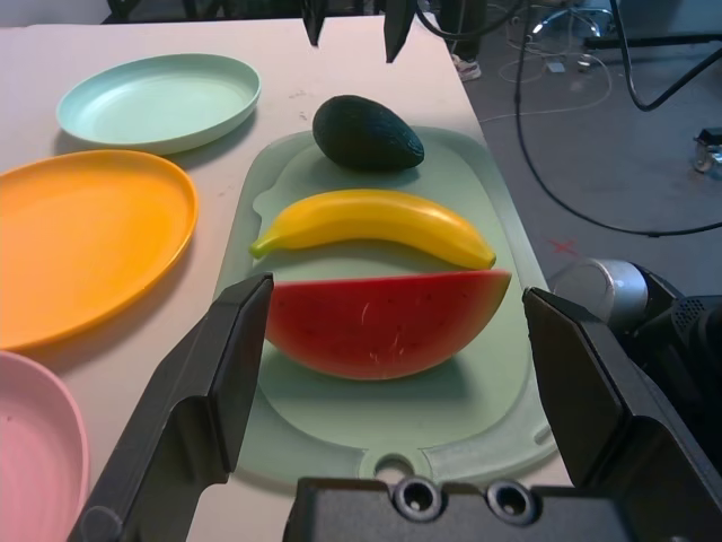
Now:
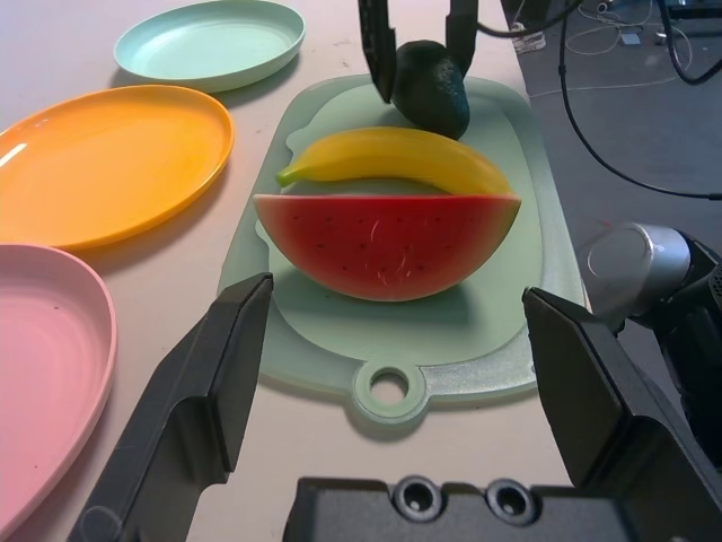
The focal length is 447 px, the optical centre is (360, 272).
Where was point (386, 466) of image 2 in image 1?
out of view
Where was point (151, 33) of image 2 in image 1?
[97, 92]
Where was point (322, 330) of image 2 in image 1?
[315, 417]
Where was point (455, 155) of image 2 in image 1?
[428, 215]
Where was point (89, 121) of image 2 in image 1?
[35, 193]
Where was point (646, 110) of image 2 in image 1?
[578, 132]
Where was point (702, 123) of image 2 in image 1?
[627, 143]
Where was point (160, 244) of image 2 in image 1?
[127, 330]
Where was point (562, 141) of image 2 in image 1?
[505, 165]
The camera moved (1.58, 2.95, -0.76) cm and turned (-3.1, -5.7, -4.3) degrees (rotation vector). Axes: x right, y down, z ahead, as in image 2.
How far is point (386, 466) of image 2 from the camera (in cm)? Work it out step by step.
Match in image 1: out of view, so can't triangulate
Depth ≈ 19.5 cm
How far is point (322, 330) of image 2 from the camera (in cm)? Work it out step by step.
Match in image 1: (315, 417)
Lens distortion: small
With the camera's turn undone = (315, 417) rotated by (3.1, 5.7, 4.3) degrees = (350, 388)
Shift in y = 388 - 330 = 58 px
Pixels from centre = 388 - 272 = 116 px
Depth = (focal length * move down - pixels from centre * move ahead) / shift = (447 * 2.95 - 116 * (-0.76)) / 58 = (1318.65 - (-88.16)) / 58 = 1406.81 / 58 = 24.3 cm
